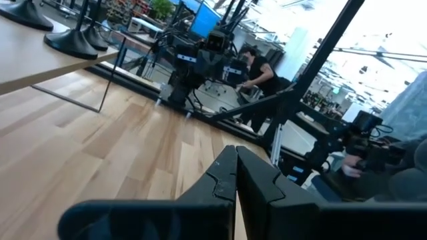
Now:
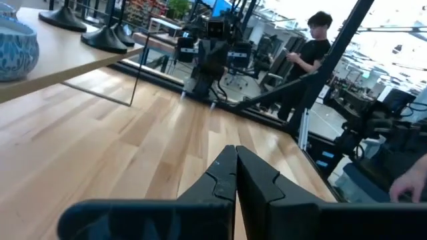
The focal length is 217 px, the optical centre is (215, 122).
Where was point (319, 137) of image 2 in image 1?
[291, 151]
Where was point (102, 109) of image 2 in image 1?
[65, 114]
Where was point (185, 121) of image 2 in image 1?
[158, 130]
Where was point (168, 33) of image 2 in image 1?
[149, 33]
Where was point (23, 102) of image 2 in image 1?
out of view
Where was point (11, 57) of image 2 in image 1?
out of view
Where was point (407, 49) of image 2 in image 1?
[372, 70]
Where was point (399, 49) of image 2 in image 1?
[365, 69]
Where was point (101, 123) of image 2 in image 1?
[63, 131]
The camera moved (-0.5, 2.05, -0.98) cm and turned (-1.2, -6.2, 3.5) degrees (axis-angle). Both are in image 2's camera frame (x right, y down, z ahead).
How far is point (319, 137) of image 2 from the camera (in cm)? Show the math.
In image 1: (291, 151)
Lens distortion: small
Without the rotation = (291, 151) rotated by (1.2, 6.2, -3.5) degrees = (320, 142)
Parallax in y = 142 − 137 = 5 px, too small to triangulate
Depth ≈ 87.8 cm
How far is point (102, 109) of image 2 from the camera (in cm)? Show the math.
In image 1: (65, 114)
Lens distortion: small
Without the rotation = (65, 114) rotated by (1.2, 6.2, -3.5) degrees = (97, 118)
Parallax in y = 118 − 109 = 9 px, too small to triangulate
Depth ≈ 47.3 cm
